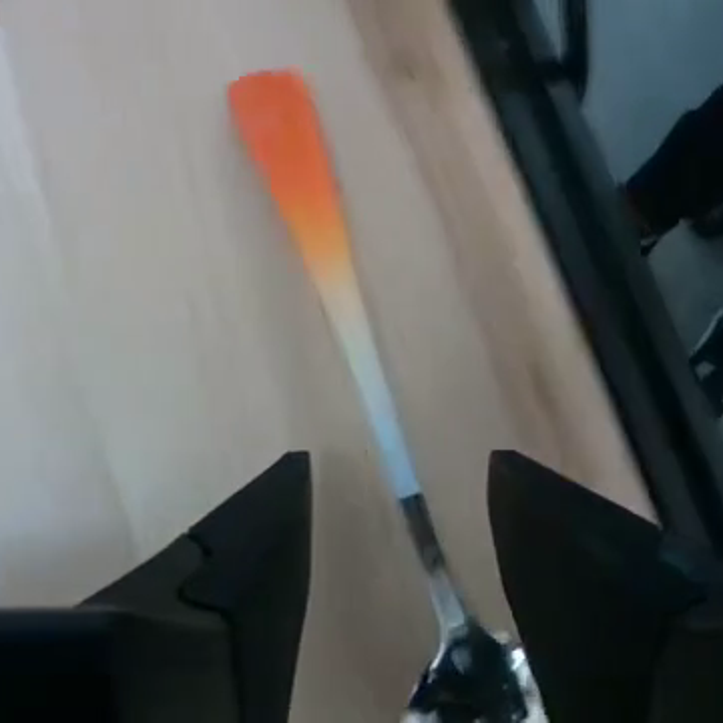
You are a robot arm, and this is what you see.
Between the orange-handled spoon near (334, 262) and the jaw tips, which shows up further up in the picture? The orange-handled spoon near (334, 262)
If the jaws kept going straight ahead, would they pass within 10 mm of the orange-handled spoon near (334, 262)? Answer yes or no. No
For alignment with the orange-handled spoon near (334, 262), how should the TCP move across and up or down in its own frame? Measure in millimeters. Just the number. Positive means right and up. -12, 31
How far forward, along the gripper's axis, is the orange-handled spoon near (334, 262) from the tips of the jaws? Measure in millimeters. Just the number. 34
